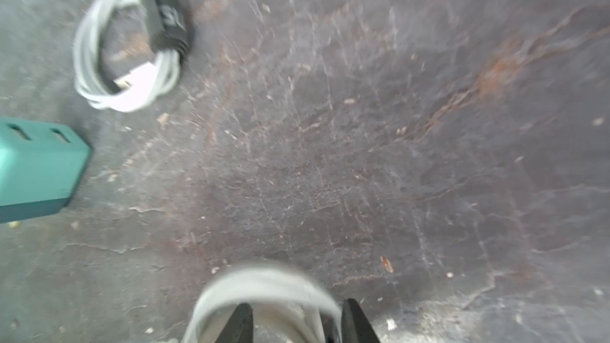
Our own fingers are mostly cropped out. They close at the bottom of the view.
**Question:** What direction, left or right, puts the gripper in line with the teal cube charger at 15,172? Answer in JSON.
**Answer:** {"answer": "left"}

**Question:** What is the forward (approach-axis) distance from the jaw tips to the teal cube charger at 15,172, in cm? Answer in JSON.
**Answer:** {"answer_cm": 4.5}

